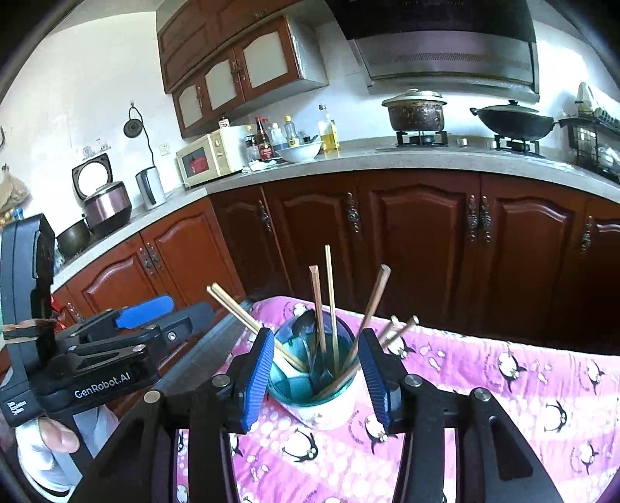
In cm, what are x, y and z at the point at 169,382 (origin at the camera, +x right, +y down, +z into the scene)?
(-75.7, 56.5, 100.7)

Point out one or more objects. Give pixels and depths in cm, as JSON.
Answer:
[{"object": "metal spoon", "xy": [304, 325], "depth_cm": 30.3}, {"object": "cup", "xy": [324, 402], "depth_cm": 22.6}]

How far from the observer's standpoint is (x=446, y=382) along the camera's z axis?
0.293 meters

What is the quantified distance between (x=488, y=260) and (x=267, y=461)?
780 mm

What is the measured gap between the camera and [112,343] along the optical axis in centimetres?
9.2

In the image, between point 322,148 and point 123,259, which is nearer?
point 123,259

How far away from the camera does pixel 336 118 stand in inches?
43.43

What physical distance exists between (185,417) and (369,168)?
0.731 m

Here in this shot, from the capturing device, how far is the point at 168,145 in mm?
1283

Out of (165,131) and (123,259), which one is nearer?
(123,259)

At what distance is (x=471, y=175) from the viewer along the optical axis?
51.4cm

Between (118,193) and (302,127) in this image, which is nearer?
(118,193)

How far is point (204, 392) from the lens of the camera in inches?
2.97

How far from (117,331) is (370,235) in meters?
0.771

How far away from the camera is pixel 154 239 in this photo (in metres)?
0.901

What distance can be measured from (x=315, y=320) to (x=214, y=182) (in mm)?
1083

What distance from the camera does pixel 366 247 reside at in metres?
0.840

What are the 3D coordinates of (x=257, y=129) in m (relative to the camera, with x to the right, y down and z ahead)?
(-0.293, -0.777, 1.079)
